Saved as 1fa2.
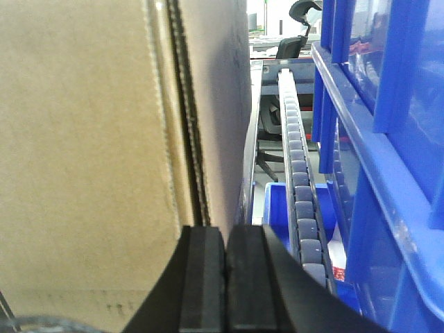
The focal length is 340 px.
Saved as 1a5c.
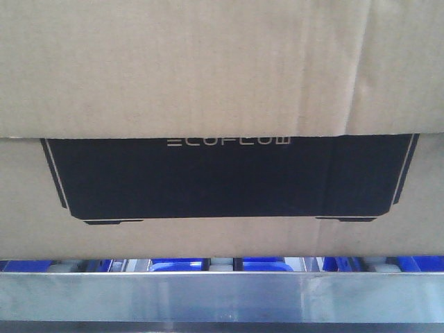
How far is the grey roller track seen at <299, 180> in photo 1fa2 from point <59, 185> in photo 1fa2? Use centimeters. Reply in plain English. In the real scene, the grey roller track seen at <299, 180> in photo 1fa2 and point <59, 185> in photo 1fa2 are separated by 42.0 centimetres, point to point.
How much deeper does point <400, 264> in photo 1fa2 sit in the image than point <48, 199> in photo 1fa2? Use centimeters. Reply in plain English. Measured from the camera, point <400, 264> in photo 1fa2 sits behind point <48, 199> in photo 1fa2 by 6.0 centimetres.
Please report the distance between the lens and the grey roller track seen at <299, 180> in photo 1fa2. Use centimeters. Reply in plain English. The range from the camera to the grey roller track seen at <299, 180> in photo 1fa2 is 52.6 centimetres.
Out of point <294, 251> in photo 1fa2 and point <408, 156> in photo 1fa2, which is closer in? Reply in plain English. Of point <294, 251> in photo 1fa2 and point <408, 156> in photo 1fa2, the one in front from the camera's view is point <408, 156> in photo 1fa2.
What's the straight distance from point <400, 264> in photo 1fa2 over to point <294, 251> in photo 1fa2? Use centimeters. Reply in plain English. Point <400, 264> in photo 1fa2 and point <294, 251> in photo 1fa2 sit about 19.4 centimetres from each other.
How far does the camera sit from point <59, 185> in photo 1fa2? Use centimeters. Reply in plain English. Seen from the camera, point <59, 185> in photo 1fa2 lies at a depth of 15.4 centimetres.
